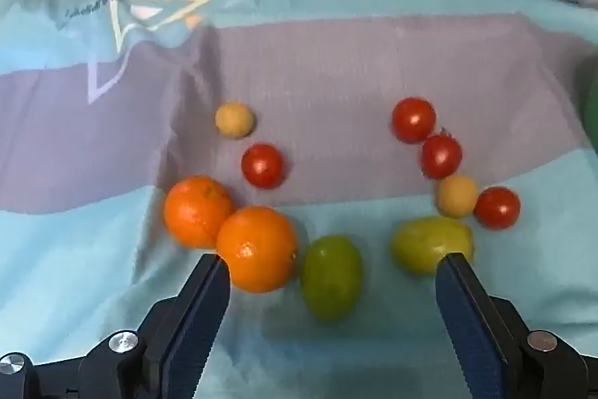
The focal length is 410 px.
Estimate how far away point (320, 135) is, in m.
0.284
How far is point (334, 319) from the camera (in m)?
0.196
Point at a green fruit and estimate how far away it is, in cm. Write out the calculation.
Position in the image: (422, 243)
Edges: (392, 255), (471, 235)
Span in pixels = sqrt((471 - 392)^2 + (255 - 235)^2) = 81 px
Physical span ≈ 4.5 cm
Depth = focal length * physical span / span in pixels = 410 * 4.5 / 81 = 22.8 cm
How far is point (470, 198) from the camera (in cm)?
24.3
